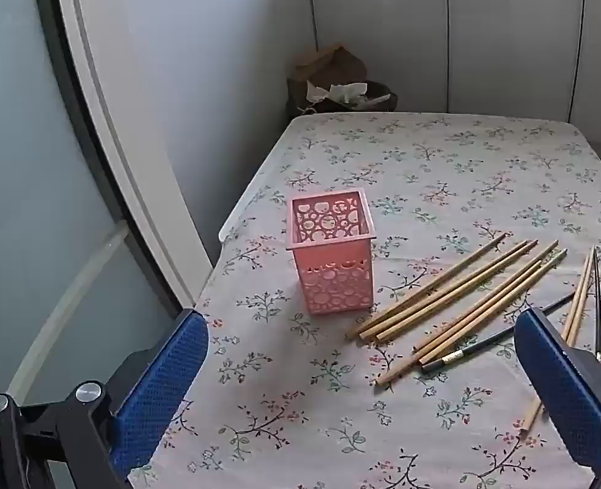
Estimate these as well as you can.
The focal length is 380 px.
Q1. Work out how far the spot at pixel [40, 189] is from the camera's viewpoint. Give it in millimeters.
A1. Roughly 252 millimeters.

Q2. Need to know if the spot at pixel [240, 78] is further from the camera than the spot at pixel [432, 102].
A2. No.

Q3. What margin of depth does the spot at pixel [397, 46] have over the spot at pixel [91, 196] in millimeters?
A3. Roughly 651 millimeters.

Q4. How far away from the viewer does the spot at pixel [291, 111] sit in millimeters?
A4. Roughly 940 millimeters.

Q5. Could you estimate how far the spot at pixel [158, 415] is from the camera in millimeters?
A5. Roughly 84 millimeters.

